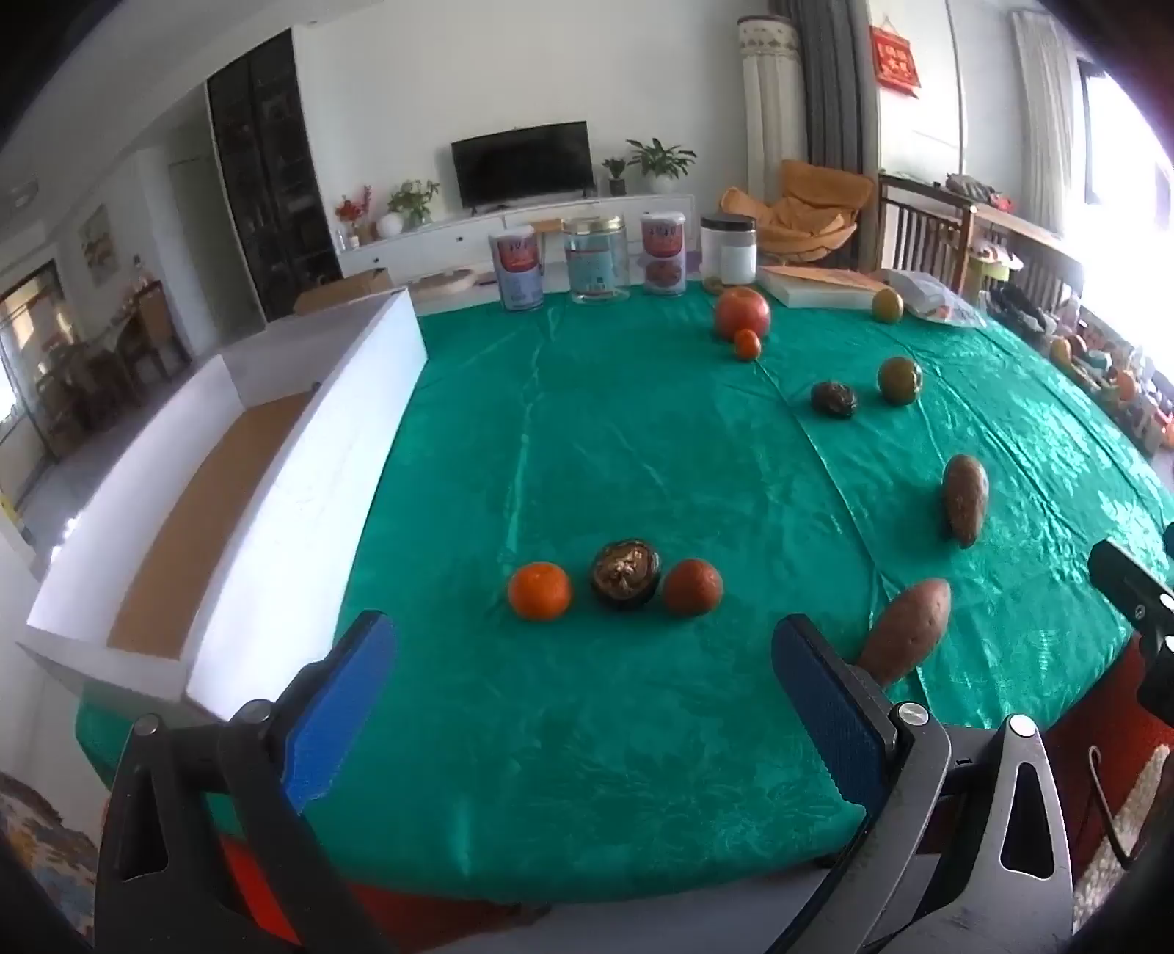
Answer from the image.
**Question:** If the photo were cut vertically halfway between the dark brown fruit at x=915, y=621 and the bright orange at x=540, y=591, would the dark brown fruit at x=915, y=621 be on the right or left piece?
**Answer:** Right.

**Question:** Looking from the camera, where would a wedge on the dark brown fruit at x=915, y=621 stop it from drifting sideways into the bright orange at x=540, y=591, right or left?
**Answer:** Left.

